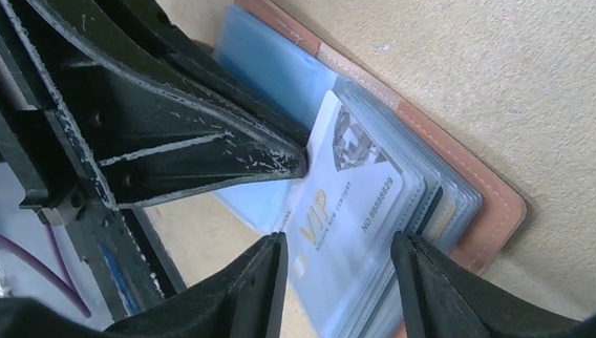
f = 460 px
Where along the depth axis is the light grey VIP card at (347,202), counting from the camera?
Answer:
Looks like 17.0 centimetres.
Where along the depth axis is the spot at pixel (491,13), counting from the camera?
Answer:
Looks like 13.2 centimetres.
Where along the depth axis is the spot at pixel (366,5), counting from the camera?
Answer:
Looks like 16.7 centimetres.
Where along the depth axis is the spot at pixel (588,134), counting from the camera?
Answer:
Looks like 11.9 centimetres.
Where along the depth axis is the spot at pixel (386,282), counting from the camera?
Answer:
Looks like 16.4 centimetres.
